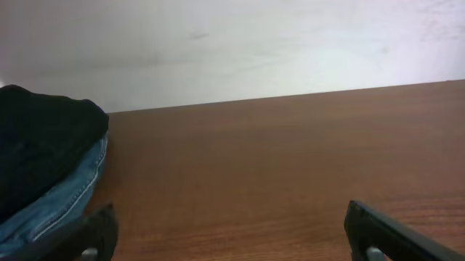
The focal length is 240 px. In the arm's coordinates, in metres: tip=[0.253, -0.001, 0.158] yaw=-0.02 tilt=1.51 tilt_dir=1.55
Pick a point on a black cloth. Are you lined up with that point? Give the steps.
Black cloth: pixel (54, 126)
Where the gripper would land if it went straight down: below the picture
Error right in the picture ~ -0.257 m
Error up in the picture ~ 0.223 m
Picture right, in the arm's axes = (cos(yaw), sin(yaw)) = (cos(-0.02), sin(-0.02)) = (1.000, -0.020)
Picture up, in the arm's axes = (-sin(yaw), cos(yaw)) = (0.020, 1.000)
Move = error right * picture right + error up * picture up = -0.257 * (1.000, -0.020) + 0.223 * (0.020, 1.000) = (-0.253, 0.228) m
Goal = tip + move = (0.253, -0.001) + (-0.253, 0.228) = (0.000, 0.227) m
Distance to move = sqrt((-0.253)**2 + 0.228**2) = 0.341 m
Lined up (within 0.02 m)? 0.341 >= 0.02, so no
